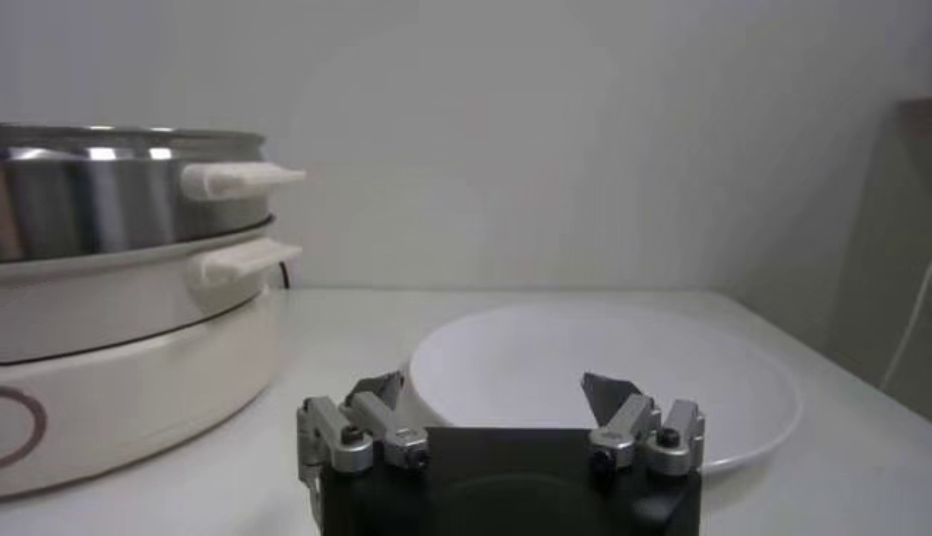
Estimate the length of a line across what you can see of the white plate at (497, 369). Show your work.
Real size ~ 30.2 cm
Edge pixels: (423, 343), (801, 411)
Size in the image = sqrt((801 - 423)**2 + (411 - 343)**2) = 384 px
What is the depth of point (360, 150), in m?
0.69
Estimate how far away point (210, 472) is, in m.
0.32
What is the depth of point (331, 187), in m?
0.70
